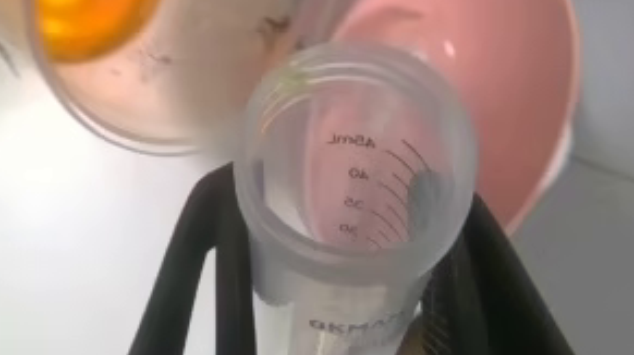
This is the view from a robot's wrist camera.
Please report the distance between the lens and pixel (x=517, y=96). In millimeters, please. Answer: Pixel (x=517, y=96) sits about 342 millimeters away.
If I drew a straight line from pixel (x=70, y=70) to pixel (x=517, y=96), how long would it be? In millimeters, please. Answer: approx 202 millimeters
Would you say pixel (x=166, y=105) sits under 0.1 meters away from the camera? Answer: No
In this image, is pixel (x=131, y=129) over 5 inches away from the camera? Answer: Yes
